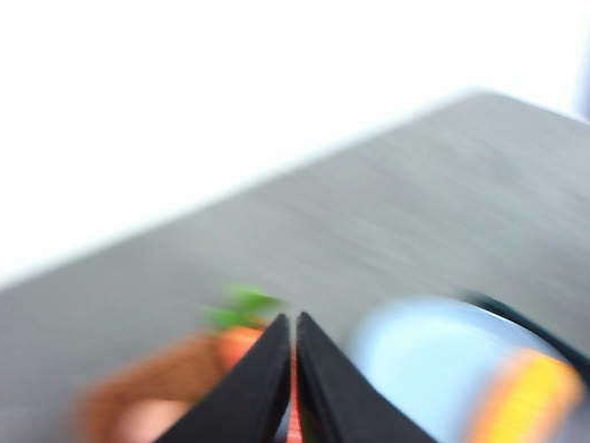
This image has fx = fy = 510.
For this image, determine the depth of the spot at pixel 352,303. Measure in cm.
62.2cm.
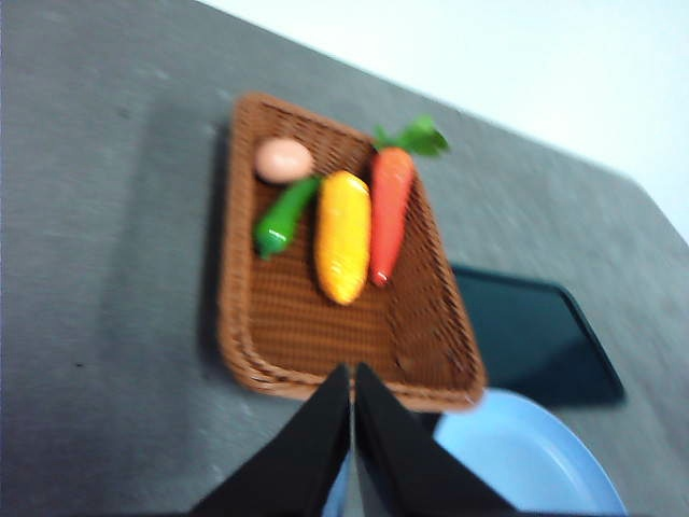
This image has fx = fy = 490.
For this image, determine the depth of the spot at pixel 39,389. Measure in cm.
27.4cm.
